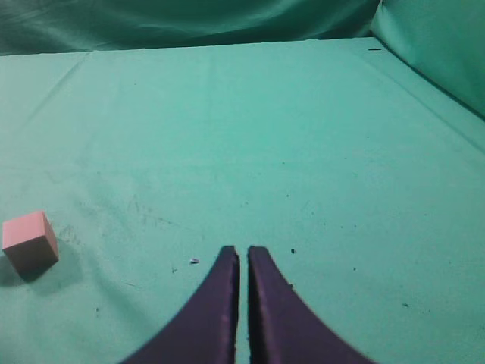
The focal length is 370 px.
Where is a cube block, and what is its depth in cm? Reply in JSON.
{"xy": [29, 243], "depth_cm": 28.2}
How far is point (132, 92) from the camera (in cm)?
54.4
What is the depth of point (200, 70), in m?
0.593
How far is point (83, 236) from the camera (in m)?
0.323
